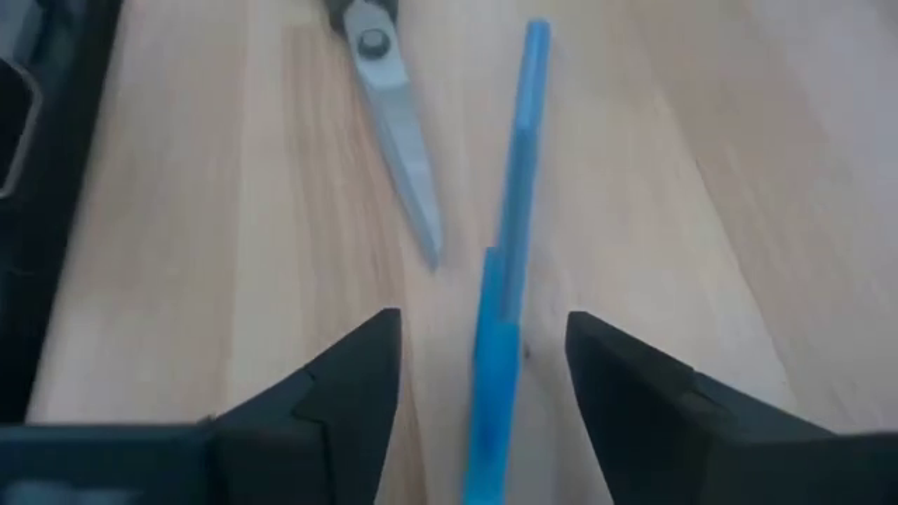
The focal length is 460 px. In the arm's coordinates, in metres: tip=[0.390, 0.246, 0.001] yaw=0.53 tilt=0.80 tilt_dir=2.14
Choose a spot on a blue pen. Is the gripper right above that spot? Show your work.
Blue pen: pixel (501, 281)
Spot straight below the gripper: (493, 339)
Error right in the picture ≈ 0.003 m
Error up in the picture ≈ 0.015 m
Picture right, in the arm's axes = (cos(yaw), sin(yaw)) = (cos(0.53), sin(0.53)) = (0.863, 0.506)
Picture up, in the arm's axes = (-sin(yaw), cos(yaw)) = (-0.506, 0.863)
Move = error right · picture right + error up · picture up = 0.003 · (0.863, 0.506) + 0.015 · (-0.506, 0.863) = (-0.005, 0.014) m
Goal = tip + move = (0.390, 0.246) + (-0.005, 0.014) = (0.385, 0.260) m
Distance to move = √((-0.005)² + 0.014²) = 0.015 m
Lined up (within 0.02 m)? 0.015 < 0.02, so yes
